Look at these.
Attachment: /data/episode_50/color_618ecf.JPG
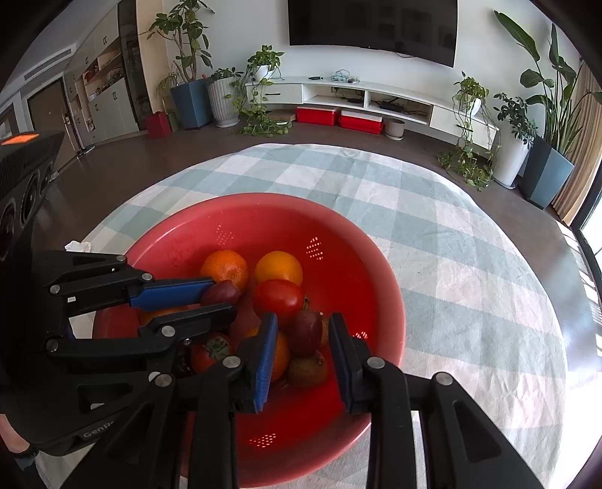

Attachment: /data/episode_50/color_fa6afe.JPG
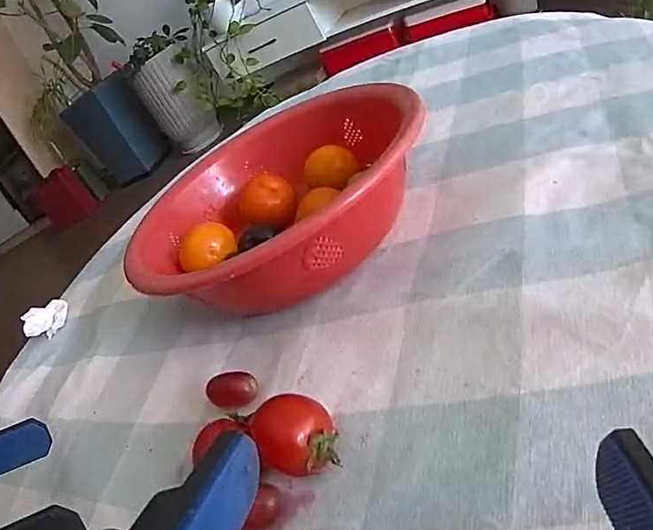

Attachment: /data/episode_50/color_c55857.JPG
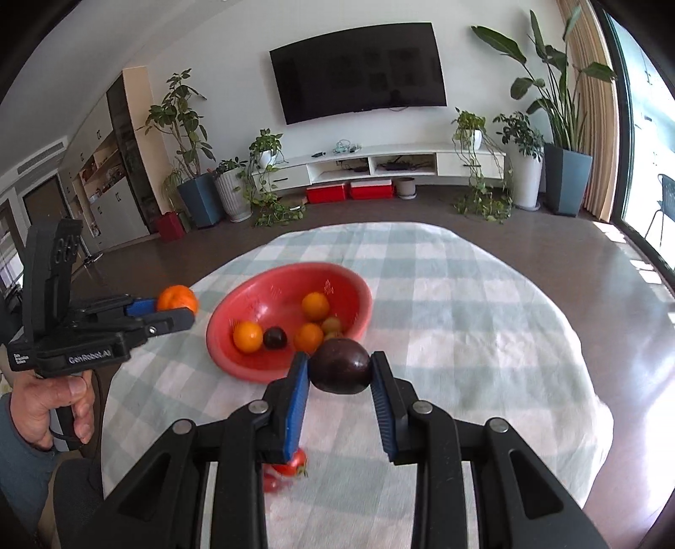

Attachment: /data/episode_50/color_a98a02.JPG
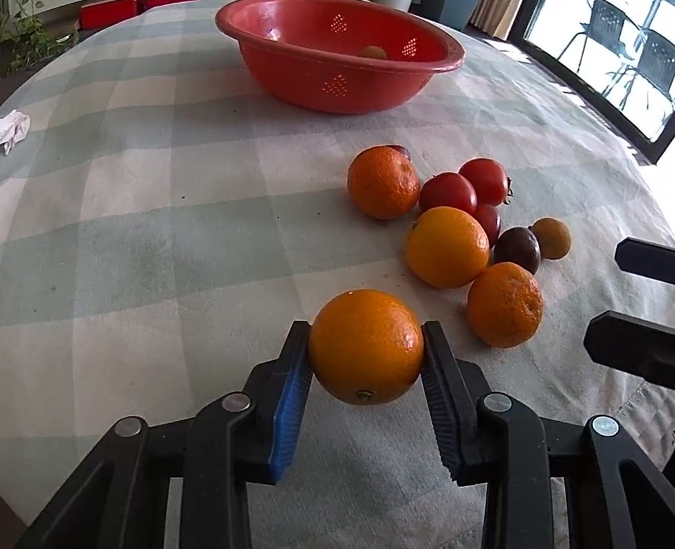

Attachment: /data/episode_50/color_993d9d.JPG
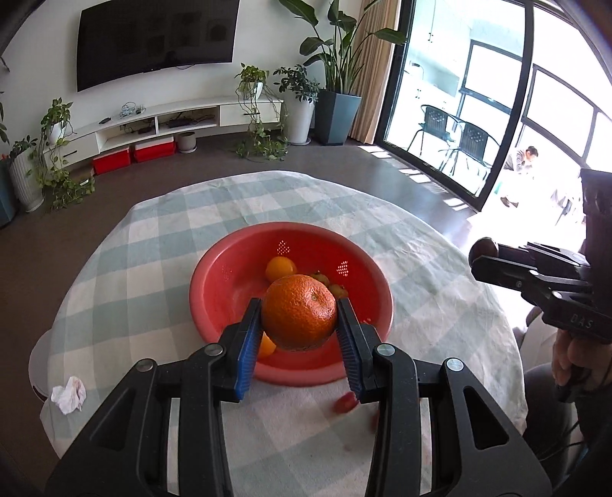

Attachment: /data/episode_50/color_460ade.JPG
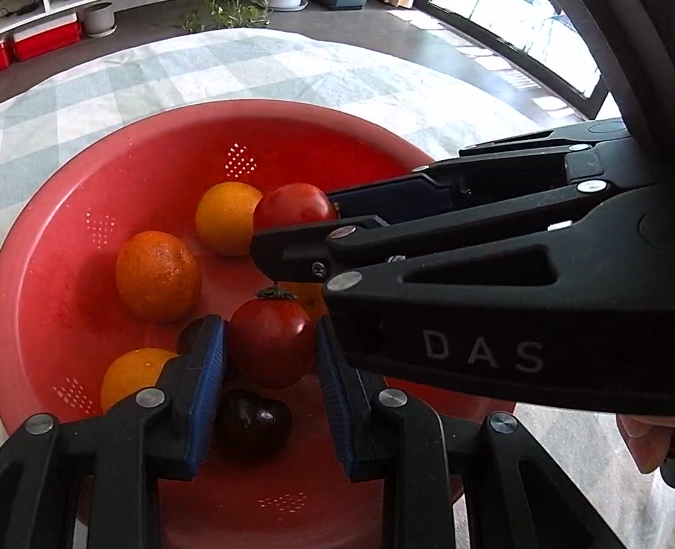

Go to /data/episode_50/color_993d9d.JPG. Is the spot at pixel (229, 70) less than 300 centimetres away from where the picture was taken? yes
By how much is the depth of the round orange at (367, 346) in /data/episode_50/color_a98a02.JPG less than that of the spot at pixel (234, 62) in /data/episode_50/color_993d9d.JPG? 143.4 centimetres
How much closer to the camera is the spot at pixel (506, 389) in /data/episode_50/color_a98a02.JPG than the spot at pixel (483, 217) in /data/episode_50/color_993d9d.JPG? 146.9 centimetres
